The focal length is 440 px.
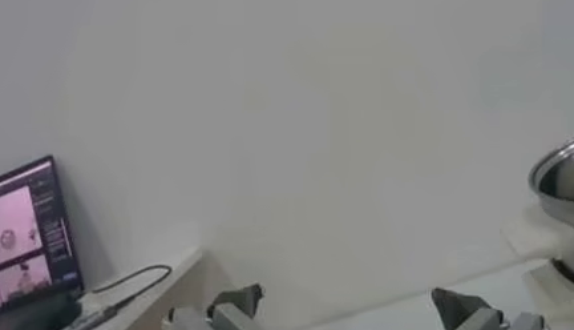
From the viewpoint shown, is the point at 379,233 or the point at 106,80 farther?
the point at 106,80

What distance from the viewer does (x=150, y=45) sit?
2.496ft

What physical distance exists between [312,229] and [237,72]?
0.946ft

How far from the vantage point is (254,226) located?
30.18 inches

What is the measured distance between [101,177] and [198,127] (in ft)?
0.689

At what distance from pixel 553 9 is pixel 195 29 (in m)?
0.548

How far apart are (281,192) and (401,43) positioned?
1.013ft

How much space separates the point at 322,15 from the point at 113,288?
534mm

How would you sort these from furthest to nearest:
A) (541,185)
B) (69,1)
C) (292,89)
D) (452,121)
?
(69,1), (292,89), (452,121), (541,185)

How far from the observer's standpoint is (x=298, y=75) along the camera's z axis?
27.97 inches

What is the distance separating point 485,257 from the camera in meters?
0.679

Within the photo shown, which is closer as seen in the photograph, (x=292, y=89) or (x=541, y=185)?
(x=541, y=185)

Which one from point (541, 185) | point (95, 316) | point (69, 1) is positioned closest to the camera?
point (541, 185)

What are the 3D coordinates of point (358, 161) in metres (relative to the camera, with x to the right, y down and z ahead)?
(0.117, -0.005, 0.708)

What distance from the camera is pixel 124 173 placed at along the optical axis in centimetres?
80.8

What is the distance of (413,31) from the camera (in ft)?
2.161

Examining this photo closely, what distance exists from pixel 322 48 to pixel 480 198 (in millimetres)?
347

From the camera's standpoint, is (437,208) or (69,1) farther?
(69,1)

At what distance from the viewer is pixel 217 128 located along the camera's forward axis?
755 mm

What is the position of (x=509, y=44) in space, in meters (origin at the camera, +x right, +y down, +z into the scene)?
(0.332, -0.179, 0.628)

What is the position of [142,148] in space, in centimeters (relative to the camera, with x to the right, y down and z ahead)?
(-24.8, -2.8, 79.2)

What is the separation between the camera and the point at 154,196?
0.801 metres

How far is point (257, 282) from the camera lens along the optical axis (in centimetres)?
78.1
